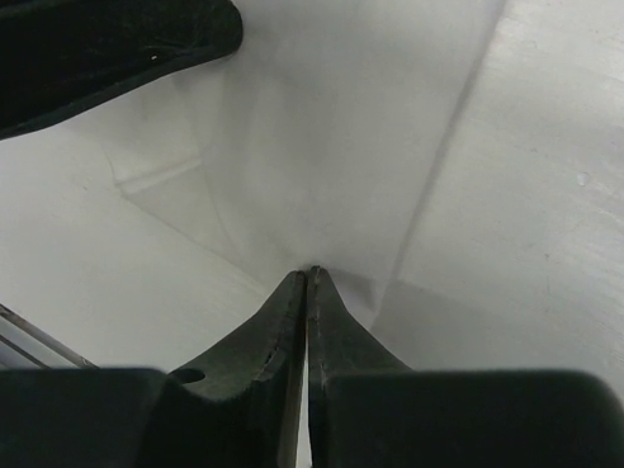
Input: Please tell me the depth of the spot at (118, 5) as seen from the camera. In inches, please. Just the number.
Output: 4.7
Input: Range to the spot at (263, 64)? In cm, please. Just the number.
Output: 15.3
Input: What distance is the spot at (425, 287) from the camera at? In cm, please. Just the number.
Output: 15.0
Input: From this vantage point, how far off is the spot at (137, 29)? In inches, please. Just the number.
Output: 4.9
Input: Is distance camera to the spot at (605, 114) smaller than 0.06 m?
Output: no
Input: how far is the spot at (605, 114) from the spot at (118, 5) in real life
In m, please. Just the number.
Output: 0.123
